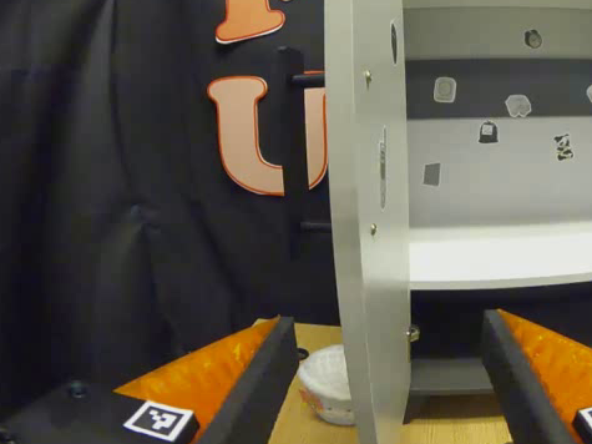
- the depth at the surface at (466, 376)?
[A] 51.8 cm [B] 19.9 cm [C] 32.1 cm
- A
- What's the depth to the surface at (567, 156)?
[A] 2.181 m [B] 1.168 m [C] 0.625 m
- C
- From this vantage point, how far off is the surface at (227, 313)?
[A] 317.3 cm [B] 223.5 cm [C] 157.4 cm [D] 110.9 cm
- D
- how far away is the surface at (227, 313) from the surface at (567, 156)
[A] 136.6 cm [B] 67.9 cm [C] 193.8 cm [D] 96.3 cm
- D
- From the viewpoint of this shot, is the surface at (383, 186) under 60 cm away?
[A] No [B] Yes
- B
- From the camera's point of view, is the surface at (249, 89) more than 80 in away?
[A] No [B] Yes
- A
